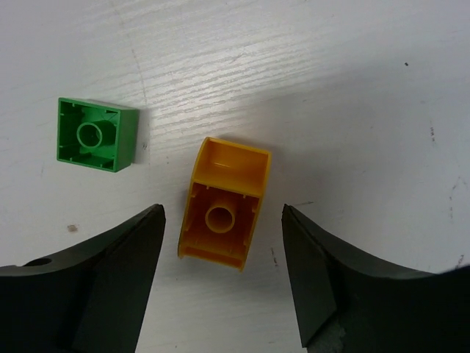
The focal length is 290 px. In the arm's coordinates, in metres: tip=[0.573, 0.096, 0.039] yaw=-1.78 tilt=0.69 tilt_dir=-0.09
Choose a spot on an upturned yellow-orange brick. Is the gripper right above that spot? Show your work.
Upturned yellow-orange brick: at (224, 206)
Where the gripper would land: (223, 212)
Gap right in the image ≈ 0.004 m
Gap up in the image ≈ 0.010 m
Image right, in the arm's axes = (cos(yaw), sin(yaw)) = (cos(-1.78), sin(-1.78)) = (-0.208, -0.978)
Image up, in the arm's axes = (-sin(yaw), cos(yaw)) = (0.978, -0.208)
Move = gap right × image right + gap up × image up = 0.004 × (-0.208, -0.978) + 0.010 × (0.978, -0.208) = (0.009, -0.006) m
Target = tip + move = (0.573, 0.096) + (0.009, -0.006) = (0.582, 0.090) m
Distance to move = √(0.009² + (-0.006)²) = 0.011 m
Lined up (within 0.02 m)? 0.011 < 0.02, so yes
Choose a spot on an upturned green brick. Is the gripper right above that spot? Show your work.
Upturned green brick: at (95, 134)
Where the gripper would land: (223, 212)
Gap right in the image ≈ -0.070 m
Gap up in the image ≈ 0.039 m
Image right, in the arm's axes = (cos(yaw), sin(yaw)) = (cos(-1.78), sin(-1.78)) = (-0.208, -0.978)
Image up, in the arm's axes = (-sin(yaw), cos(yaw)) = (0.978, -0.208)
Move = gap right × image right + gap up × image up = -0.070 × (-0.208, -0.978) + 0.039 × (0.978, -0.208) = (0.053, 0.060) m
Target = tip + move = (0.573, 0.096) + (0.053, 0.060) = (0.626, 0.156) m
Distance to move = √(0.053² + 0.060²) = 0.080 m
Lined up (within 0.02 m)? 0.080 ≥ 0.02, so no
